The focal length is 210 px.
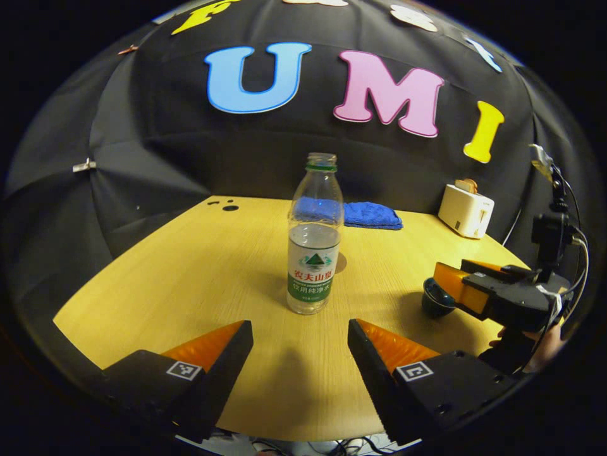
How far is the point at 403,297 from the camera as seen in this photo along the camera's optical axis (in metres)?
0.30

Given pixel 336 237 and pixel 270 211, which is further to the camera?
pixel 270 211

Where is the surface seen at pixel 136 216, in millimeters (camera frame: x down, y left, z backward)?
(-50, 621, -561)

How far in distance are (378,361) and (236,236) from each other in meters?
0.42

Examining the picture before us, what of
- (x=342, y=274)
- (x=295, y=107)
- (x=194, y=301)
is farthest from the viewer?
(x=295, y=107)

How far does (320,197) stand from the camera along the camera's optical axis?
0.19 m

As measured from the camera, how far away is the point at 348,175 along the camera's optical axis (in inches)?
24.30

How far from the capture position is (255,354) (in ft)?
0.63

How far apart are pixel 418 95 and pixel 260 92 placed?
1.619 ft

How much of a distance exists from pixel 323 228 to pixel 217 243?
299 millimetres

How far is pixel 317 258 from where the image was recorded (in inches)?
8.64

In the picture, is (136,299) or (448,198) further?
(448,198)

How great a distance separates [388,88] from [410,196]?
0.43 metres

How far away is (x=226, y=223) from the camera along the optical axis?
50.9 centimetres

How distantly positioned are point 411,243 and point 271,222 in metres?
0.38

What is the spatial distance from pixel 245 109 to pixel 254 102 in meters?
0.03

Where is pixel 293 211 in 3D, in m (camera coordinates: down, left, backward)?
(-0.019, 0.011, -0.212)

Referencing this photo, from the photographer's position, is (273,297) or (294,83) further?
(294,83)

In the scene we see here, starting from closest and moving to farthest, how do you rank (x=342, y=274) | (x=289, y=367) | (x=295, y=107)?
(x=289, y=367) < (x=342, y=274) < (x=295, y=107)

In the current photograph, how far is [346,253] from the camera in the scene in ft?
1.38

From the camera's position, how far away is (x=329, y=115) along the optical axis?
0.50 metres

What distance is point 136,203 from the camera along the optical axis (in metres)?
0.55

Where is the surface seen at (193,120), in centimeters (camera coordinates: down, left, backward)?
(-39.8, 35.8, -49.9)
